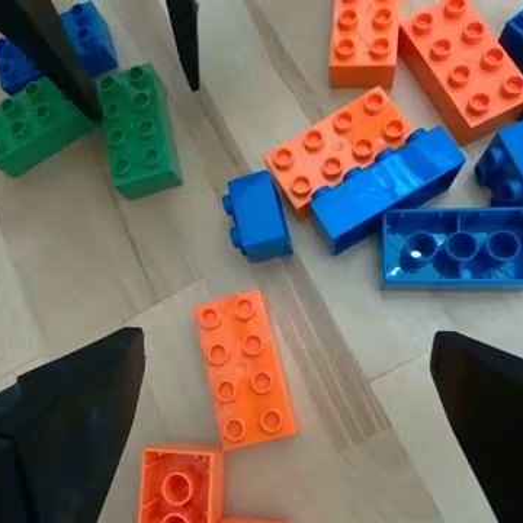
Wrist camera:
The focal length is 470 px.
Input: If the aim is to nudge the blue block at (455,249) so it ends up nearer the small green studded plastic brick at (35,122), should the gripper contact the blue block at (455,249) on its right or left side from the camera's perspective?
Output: Right.
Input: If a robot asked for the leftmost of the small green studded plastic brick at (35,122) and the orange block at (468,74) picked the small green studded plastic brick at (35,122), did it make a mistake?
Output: No.
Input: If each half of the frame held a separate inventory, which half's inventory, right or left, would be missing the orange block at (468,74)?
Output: Left.
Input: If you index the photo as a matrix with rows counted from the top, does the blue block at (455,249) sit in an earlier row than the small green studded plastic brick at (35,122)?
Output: No.
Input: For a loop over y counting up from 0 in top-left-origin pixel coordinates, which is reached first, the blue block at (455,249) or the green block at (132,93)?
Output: The green block.
